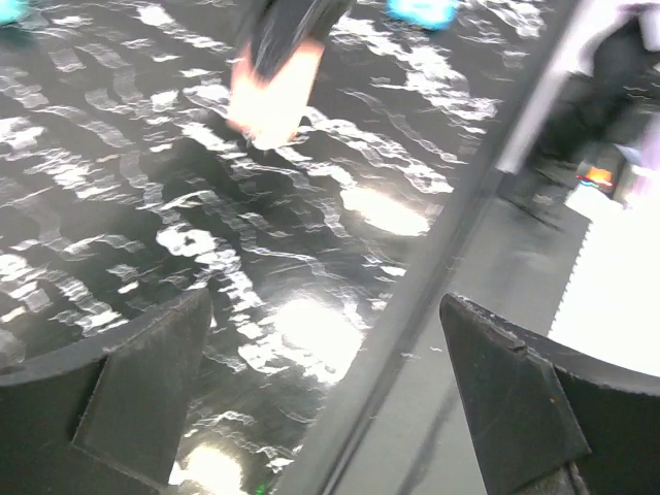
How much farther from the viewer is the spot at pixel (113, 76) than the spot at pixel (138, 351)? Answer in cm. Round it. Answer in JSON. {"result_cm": 30}
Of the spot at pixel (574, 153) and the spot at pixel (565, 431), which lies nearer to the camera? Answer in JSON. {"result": "spot at pixel (565, 431)"}
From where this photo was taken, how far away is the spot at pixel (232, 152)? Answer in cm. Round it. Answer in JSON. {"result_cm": 39}
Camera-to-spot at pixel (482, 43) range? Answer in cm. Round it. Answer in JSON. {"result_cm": 48}
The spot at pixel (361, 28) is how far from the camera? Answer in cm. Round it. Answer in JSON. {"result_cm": 45}
